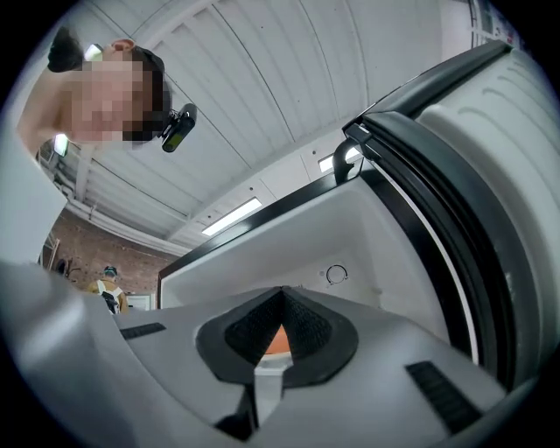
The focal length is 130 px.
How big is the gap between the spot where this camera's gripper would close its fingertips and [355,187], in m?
0.118

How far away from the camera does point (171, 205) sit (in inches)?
70.61

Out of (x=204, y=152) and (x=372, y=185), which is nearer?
(x=372, y=185)

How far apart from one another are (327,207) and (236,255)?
125mm

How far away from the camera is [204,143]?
1295mm

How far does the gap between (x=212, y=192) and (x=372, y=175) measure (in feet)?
7.178

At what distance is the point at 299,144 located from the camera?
1.575m

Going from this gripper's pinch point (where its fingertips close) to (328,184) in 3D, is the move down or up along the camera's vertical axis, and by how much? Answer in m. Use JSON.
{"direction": "up", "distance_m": 0.092}

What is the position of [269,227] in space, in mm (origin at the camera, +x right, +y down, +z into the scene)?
(-12, 5, 140)

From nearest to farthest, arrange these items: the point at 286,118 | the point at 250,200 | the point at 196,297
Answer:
the point at 196,297 → the point at 286,118 → the point at 250,200

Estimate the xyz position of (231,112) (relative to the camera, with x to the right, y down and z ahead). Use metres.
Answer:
(-0.537, -1.187, 1.129)

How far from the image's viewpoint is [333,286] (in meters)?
0.244

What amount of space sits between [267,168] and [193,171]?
101.1cm

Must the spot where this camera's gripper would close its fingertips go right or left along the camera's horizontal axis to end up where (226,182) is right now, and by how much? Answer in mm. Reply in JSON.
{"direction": "left", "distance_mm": 820}

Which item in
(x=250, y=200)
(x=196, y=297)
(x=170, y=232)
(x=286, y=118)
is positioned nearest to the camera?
(x=196, y=297)

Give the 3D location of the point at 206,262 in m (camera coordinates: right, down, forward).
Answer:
(-0.107, 0.058, 0.169)

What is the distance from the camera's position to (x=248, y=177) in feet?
5.692

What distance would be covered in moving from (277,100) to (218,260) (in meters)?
1.705

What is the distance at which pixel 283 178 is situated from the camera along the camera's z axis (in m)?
2.123

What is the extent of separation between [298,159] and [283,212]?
6.585 ft

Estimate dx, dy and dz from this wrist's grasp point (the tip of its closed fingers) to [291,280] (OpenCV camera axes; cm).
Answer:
(3.0, 7.6, 17.0)

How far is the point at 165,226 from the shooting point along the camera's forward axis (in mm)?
2092

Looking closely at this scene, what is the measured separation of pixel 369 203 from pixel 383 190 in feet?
0.059

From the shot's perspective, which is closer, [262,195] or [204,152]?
[204,152]

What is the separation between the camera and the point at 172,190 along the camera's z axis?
1.608 meters

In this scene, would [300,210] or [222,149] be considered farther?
[222,149]

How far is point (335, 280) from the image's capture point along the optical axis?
24.4 centimetres
